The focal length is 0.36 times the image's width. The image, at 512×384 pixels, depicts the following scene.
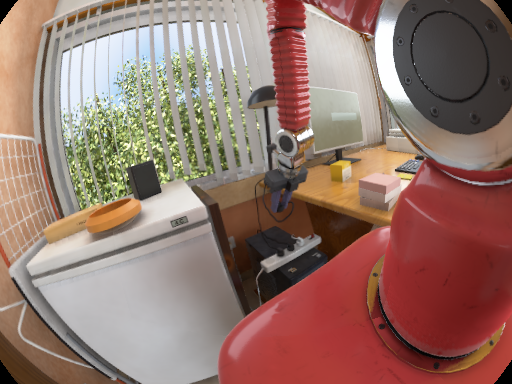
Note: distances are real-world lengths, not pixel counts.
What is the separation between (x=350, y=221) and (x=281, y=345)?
0.707m

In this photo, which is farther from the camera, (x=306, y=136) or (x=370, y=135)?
(x=370, y=135)

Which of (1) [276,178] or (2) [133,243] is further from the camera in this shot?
(1) [276,178]

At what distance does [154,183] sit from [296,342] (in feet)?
2.256

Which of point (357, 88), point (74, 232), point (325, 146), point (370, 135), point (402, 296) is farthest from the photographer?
point (370, 135)

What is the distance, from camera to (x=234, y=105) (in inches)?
35.73

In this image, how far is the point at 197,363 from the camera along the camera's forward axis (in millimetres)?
490

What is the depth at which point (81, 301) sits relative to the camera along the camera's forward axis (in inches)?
10.84

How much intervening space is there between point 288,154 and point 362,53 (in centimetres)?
199.6

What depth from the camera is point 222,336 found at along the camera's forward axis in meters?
0.517

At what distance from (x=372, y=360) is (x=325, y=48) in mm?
1723

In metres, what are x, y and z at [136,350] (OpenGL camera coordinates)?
(-0.407, -0.540, -0.365)

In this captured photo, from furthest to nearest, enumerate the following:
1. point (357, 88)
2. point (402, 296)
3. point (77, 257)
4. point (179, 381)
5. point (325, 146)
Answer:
point (357, 88) → point (325, 146) → point (179, 381) → point (77, 257) → point (402, 296)

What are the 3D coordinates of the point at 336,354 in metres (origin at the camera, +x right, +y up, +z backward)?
(0.059, -0.120, -0.089)

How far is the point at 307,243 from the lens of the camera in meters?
0.788

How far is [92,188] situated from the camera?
2.575 metres

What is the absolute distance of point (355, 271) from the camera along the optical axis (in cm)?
16.6

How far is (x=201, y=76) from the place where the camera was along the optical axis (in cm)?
78.1

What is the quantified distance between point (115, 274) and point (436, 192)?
0.555 m

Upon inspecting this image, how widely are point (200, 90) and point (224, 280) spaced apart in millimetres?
880

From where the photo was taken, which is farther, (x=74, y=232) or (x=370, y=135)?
(x=370, y=135)

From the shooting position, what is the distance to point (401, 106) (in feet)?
0.256

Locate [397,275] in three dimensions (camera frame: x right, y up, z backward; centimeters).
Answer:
(9.8, -5.8, -9.2)
